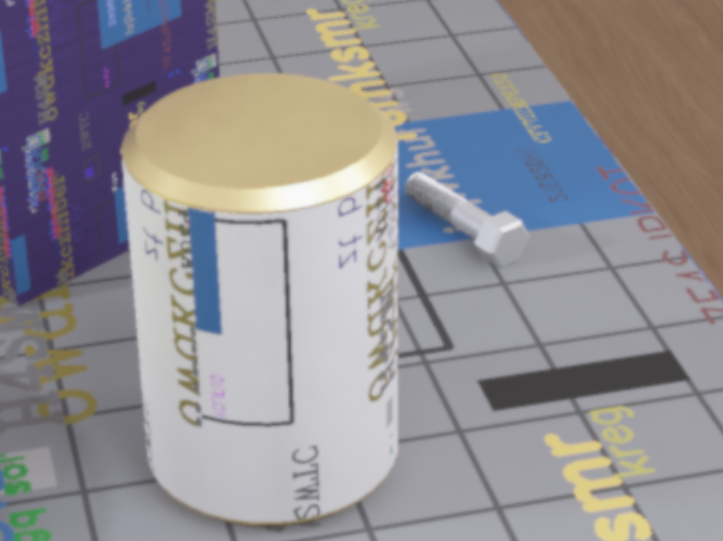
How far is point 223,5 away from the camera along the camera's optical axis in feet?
2.865

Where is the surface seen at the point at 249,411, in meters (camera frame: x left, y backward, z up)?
(0.030, -0.547, -0.038)

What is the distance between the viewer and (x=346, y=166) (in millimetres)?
524

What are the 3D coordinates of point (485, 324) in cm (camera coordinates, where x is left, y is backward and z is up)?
(-4.0, -66.0, -1.7)

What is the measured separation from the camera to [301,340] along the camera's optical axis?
1.760 ft

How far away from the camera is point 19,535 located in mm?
571

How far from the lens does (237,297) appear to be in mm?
527

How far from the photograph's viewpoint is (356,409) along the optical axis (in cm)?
55.8

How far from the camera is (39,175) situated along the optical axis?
2.153 ft

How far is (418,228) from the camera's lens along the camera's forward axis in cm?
71.2

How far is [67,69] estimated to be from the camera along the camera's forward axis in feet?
2.129
